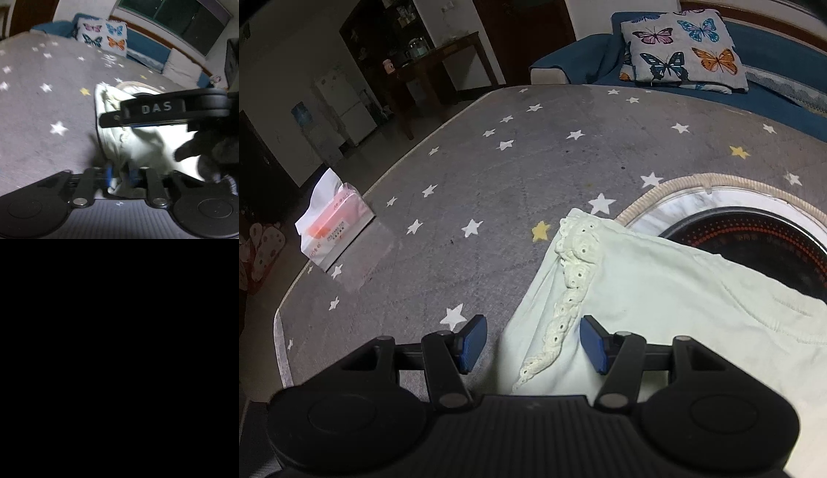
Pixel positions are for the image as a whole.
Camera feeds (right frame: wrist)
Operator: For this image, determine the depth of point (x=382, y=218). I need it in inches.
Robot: 13.8 inches.
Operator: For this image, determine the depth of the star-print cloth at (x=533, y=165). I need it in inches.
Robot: 12.2 inches.
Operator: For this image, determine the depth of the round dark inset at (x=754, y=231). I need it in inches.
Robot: 7.1 inches.
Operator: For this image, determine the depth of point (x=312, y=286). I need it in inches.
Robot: 12.6 inches.
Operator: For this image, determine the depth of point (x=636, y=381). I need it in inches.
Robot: 2.5 inches.
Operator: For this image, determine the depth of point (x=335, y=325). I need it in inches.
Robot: 9.9 inches.
